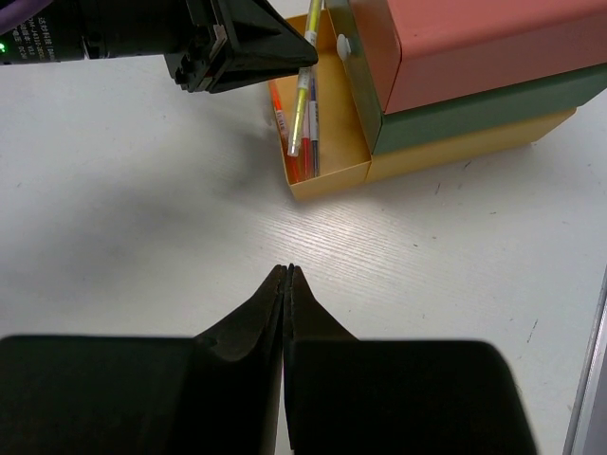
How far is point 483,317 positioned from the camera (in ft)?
1.240

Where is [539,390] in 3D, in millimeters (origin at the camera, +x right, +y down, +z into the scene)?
(231, 154, 361)

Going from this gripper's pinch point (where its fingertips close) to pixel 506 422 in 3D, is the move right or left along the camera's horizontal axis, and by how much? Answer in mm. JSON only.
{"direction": "right", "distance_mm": 23}

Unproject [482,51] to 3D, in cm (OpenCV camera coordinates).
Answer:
(10.6, -10.7, 21.7)

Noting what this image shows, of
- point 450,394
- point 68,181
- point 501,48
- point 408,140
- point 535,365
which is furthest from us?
point 68,181

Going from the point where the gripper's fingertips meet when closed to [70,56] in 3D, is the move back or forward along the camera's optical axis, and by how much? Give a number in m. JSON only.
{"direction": "forward", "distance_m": 0.063}

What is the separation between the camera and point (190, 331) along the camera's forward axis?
39.0 cm

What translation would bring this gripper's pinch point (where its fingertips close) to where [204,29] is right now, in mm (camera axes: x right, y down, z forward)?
(-52, -136, 68)

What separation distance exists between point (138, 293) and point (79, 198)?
13.6 cm

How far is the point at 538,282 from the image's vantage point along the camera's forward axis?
382 millimetres

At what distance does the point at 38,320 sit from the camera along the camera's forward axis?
0.401m

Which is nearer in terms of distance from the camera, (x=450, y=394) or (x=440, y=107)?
(x=450, y=394)

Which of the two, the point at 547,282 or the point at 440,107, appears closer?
the point at 440,107

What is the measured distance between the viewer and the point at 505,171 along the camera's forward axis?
1.340ft

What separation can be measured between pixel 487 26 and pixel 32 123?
0.501 m

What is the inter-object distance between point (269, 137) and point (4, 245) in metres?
0.329

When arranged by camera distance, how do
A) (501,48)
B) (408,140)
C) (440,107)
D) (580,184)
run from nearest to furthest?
(501,48) → (440,107) → (408,140) → (580,184)

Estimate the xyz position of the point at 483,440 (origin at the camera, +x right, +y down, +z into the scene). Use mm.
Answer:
(14, 16, 29)

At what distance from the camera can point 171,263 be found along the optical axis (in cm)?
40.6

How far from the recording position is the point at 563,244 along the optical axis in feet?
1.276

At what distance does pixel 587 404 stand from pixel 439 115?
1.044 feet

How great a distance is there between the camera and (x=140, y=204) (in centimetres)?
42.2

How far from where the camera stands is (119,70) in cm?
46.0

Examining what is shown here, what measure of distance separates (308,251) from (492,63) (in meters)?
0.240

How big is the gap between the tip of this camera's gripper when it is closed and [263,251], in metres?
0.257

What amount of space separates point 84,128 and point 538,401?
581 millimetres
